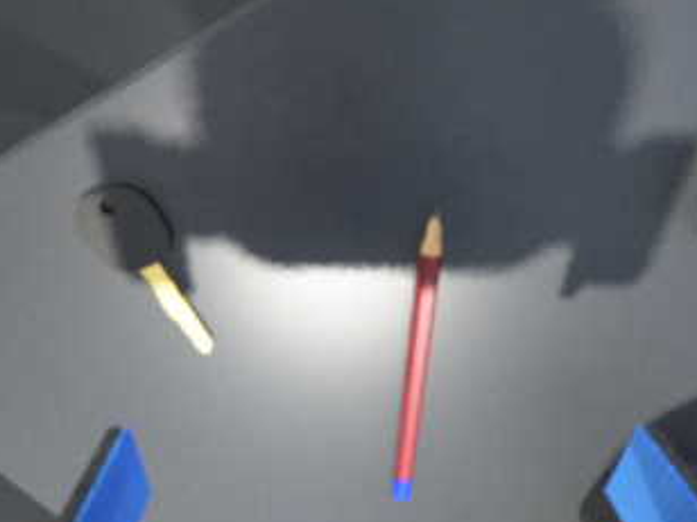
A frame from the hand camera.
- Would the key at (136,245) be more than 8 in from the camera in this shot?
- no
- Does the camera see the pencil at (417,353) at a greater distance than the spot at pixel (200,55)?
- yes
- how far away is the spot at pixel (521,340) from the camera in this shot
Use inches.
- 6.0 in
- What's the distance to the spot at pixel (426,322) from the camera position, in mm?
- 142 mm
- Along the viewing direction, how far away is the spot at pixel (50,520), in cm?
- 149.2 cm
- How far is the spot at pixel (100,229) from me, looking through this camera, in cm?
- 13.2 cm
